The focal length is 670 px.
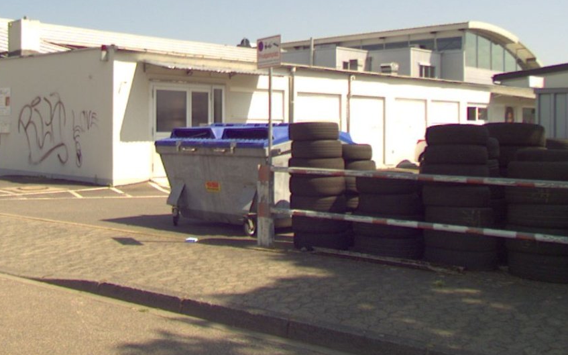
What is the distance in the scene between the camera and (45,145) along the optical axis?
17.1 m

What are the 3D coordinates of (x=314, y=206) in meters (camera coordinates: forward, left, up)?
(7.60, -0.31, -0.30)

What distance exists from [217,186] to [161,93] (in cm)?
806

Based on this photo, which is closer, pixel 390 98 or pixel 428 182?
pixel 428 182

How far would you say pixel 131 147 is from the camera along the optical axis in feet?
51.7

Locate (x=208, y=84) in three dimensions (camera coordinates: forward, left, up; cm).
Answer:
(1769, 199, 240)

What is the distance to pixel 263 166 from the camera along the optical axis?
8451 mm

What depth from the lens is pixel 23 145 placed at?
1788 cm

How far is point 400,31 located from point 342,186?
193ft

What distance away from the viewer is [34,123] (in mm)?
17535

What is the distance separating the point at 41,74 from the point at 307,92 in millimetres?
8203

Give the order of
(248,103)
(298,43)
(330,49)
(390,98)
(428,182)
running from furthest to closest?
(298,43) → (330,49) → (390,98) → (248,103) → (428,182)

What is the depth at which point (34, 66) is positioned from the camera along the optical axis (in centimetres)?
1739

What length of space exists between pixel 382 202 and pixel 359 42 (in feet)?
205

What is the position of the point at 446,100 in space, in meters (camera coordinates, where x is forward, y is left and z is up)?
(27.92, -6.24, 2.97)

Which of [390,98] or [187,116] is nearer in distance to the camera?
[187,116]

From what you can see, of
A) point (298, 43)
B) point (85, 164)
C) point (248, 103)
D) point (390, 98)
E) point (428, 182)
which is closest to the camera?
point (428, 182)

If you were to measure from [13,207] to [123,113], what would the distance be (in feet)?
15.7

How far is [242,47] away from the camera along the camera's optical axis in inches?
2655

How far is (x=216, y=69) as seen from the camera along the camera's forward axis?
1757cm

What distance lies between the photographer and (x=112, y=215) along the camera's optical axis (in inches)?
420

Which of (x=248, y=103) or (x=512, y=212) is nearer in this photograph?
(x=512, y=212)

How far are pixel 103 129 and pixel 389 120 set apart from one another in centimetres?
1214
